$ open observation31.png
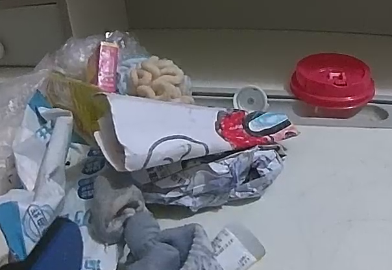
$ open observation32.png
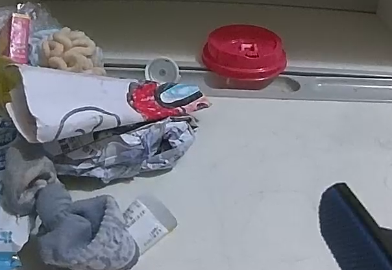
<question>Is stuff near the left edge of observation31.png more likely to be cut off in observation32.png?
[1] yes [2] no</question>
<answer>1</answer>
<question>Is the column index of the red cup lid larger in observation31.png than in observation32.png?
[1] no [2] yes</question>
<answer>2</answer>
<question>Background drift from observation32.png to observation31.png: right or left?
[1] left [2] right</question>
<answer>2</answer>
